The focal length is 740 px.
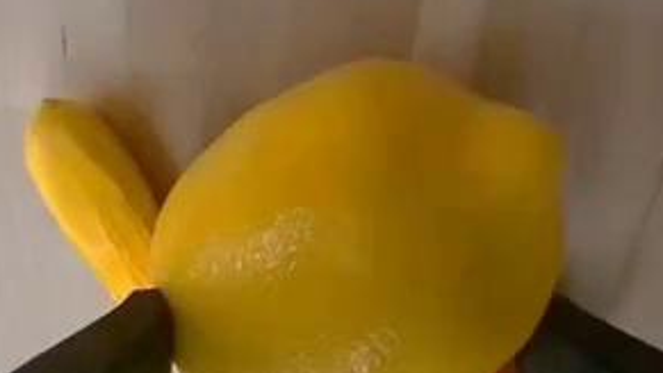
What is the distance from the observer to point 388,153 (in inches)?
3.35

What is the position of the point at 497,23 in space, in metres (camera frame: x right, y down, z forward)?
(0.024, -0.024, 0.111)

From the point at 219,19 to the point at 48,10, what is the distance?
0.088 ft

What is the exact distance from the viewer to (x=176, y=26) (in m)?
0.11

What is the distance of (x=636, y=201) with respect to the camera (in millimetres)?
125

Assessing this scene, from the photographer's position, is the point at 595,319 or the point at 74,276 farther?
the point at 74,276

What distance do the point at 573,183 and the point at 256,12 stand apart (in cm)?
5.9

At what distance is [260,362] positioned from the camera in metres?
0.09

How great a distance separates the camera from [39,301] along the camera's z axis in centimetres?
14.1

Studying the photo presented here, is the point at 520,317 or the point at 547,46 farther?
the point at 547,46

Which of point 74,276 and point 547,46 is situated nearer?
point 547,46

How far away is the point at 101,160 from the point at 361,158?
0.05 meters

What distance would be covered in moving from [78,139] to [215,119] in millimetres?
22

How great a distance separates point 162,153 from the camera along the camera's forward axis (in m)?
0.12

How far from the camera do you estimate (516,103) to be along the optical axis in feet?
0.38

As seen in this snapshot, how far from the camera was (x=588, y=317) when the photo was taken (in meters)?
0.09

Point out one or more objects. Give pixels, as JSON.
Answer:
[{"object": "yellow lemon", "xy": [358, 253]}]

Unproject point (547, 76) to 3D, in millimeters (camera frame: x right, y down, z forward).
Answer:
(33, -17, 115)
